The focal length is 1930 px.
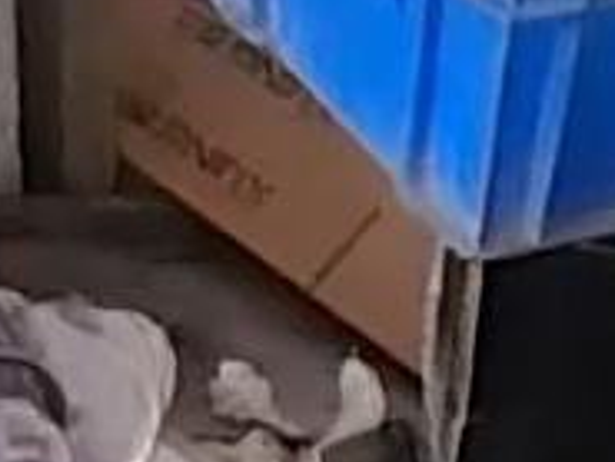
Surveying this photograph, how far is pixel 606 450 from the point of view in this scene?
0.90 meters

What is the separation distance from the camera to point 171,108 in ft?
5.08

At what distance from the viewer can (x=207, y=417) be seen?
1311mm

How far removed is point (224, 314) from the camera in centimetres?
146.7

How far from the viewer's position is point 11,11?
1483 millimetres

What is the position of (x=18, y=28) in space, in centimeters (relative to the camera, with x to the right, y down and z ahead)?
(-22.4, -15.7, 150.0)

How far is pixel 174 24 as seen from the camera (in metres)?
1.62

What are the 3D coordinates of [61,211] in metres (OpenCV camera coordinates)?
(-0.189, -0.015, 1.484)

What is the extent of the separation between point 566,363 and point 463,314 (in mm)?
56

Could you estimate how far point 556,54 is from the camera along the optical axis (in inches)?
31.17

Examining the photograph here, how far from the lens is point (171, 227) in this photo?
151.8 centimetres

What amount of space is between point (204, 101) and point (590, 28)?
799 millimetres

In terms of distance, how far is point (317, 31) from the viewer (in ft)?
3.09

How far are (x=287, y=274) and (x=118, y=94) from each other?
0.634ft

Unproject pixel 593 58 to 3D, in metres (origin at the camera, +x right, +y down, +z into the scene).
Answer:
(0.117, -0.071, 0.800)
